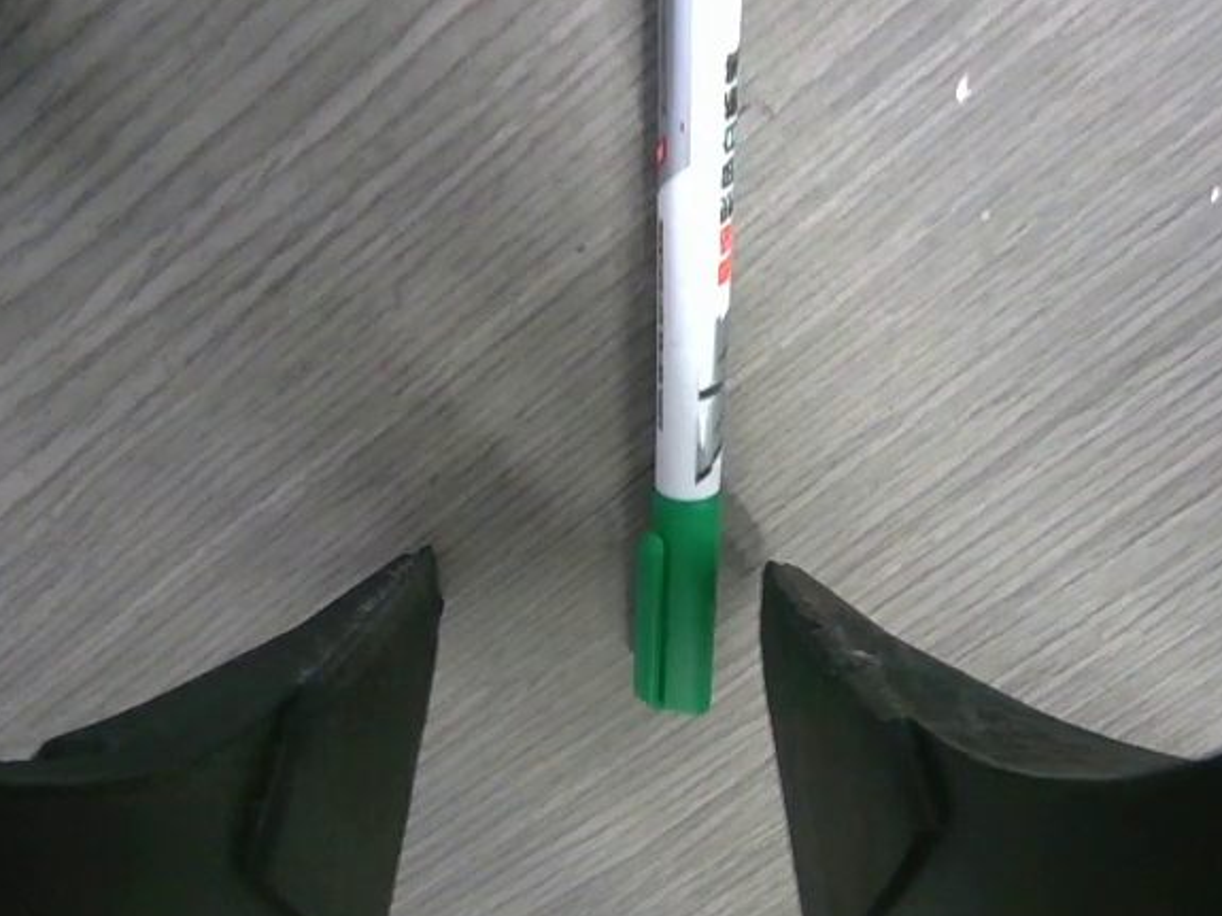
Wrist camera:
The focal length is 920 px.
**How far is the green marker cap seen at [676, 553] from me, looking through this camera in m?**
About 0.146 m.

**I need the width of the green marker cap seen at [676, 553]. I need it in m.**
About 0.013 m.

